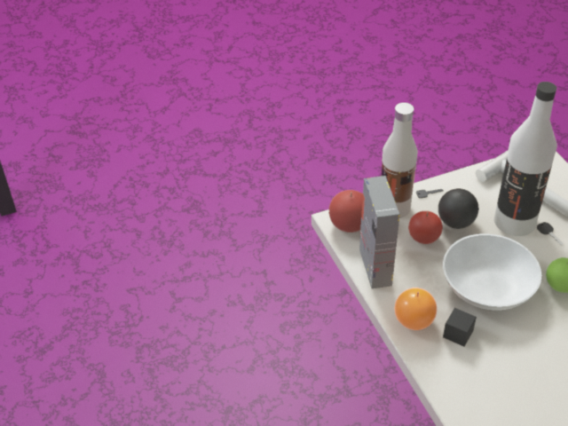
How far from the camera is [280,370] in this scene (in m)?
2.106

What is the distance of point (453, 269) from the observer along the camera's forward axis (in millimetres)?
1496

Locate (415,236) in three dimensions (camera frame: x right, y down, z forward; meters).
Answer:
(0.231, 0.041, 1.538)

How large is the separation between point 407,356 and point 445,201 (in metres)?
0.309

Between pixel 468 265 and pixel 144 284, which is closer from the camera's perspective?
pixel 468 265

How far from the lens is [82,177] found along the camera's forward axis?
261.0cm

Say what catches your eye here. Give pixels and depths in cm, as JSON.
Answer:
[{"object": "cube", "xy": [459, 327], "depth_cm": 138.3}, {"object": "key", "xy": [548, 230], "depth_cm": 157.8}]

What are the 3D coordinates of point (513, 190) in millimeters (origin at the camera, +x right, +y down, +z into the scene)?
(394, -39, 1507)

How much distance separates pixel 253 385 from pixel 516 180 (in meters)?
0.881

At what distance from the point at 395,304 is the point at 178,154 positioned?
139.1 cm

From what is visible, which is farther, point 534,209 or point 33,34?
point 33,34

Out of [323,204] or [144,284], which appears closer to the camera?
[144,284]

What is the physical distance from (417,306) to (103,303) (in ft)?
3.639

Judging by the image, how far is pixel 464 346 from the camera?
140.0 cm

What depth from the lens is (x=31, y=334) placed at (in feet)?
7.205

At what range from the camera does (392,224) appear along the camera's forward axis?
4.551ft

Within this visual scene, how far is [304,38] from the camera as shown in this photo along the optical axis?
3111 millimetres

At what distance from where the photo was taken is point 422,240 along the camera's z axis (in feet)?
5.046
